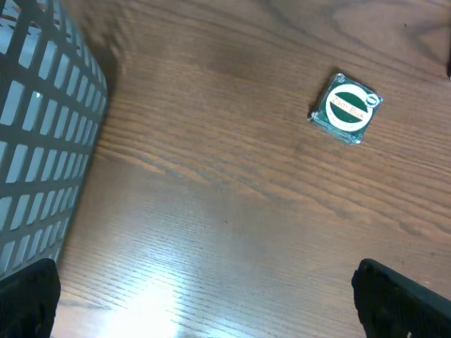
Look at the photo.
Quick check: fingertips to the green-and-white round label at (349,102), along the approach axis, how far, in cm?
roughly 28.6 cm
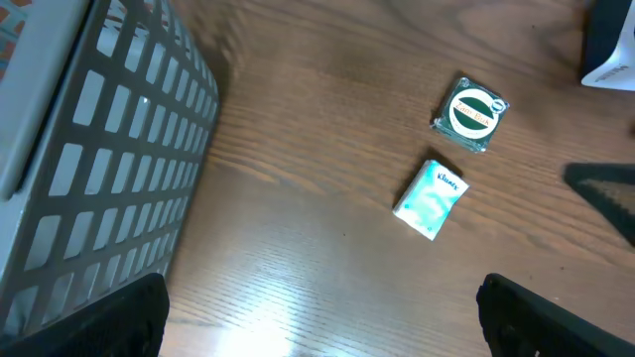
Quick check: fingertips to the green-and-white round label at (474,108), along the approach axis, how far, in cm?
roughly 28.8 cm
